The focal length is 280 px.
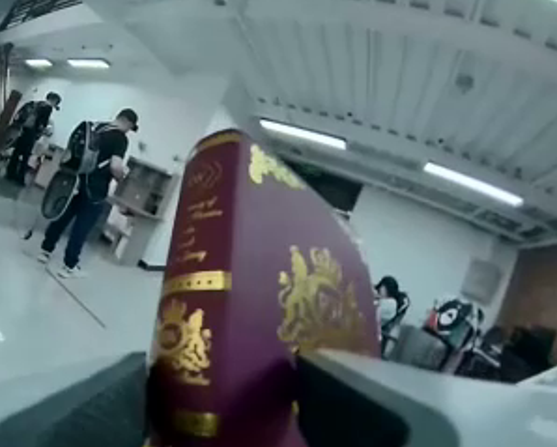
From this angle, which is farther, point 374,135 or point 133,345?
point 374,135

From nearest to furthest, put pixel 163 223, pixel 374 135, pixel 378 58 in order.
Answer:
pixel 378 58
pixel 163 223
pixel 374 135

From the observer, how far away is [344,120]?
149.76 inches

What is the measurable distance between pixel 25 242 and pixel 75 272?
0.701m

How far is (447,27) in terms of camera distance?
1.602 meters

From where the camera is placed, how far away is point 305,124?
402.0cm

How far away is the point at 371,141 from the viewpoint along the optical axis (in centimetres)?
374.8

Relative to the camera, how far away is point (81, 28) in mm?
2872

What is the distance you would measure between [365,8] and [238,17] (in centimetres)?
106.0

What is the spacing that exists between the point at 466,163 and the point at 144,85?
4691 mm

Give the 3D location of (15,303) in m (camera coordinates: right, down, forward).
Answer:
(-1.623, 0.538, 1.269)

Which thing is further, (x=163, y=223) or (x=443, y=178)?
(x=443, y=178)

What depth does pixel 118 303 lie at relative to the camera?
6.936 feet

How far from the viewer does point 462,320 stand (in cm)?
197.3

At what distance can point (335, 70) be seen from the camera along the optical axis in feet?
9.157

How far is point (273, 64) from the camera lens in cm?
305.2

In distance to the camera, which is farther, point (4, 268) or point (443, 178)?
point (443, 178)

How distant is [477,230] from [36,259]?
254.28 inches

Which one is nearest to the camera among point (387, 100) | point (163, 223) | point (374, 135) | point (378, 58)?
point (378, 58)

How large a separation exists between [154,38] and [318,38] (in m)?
2.180

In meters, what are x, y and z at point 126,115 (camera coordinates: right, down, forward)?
(-1.300, -0.965, 2.123)

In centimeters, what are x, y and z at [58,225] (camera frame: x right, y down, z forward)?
(-189.0, 2.7, 198.3)

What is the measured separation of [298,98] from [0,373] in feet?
13.254
